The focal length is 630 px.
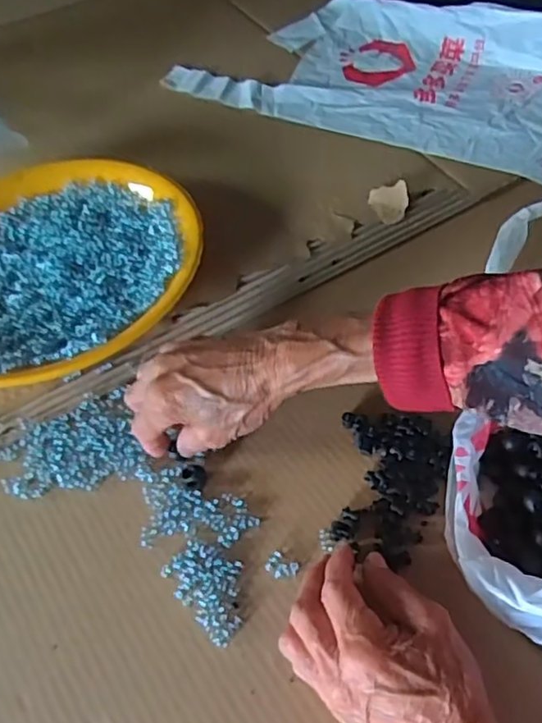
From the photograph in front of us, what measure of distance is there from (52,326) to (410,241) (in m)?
0.303

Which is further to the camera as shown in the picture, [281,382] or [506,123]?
[506,123]

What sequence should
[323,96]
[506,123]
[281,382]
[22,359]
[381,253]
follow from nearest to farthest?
[281,382] < [22,359] < [381,253] < [506,123] < [323,96]

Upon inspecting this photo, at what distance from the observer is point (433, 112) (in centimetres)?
64.8

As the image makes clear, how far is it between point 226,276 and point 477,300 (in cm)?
26.2

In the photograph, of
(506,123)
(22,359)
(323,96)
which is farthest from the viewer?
(323,96)

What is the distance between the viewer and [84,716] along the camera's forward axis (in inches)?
14.51

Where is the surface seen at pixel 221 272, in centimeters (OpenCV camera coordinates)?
(-3.6, -7.5, 54.3)

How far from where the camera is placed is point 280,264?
1.827ft

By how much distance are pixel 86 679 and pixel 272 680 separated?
10.6 cm

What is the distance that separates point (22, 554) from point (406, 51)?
2.164 feet

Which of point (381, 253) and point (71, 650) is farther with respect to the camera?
point (381, 253)

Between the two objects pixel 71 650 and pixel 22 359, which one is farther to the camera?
pixel 22 359

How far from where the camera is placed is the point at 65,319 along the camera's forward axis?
1.693ft

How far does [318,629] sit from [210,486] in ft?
0.463

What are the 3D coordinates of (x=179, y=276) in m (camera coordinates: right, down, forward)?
(-0.064, -0.065, 0.502)

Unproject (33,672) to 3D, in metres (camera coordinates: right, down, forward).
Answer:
(-0.131, 0.179, 0.388)

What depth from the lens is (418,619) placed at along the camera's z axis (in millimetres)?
314

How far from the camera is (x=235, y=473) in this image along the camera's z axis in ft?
1.456

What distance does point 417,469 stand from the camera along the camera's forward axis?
413mm

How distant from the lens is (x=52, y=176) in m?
0.610

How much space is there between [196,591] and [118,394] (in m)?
0.166

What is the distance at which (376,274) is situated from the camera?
544 millimetres
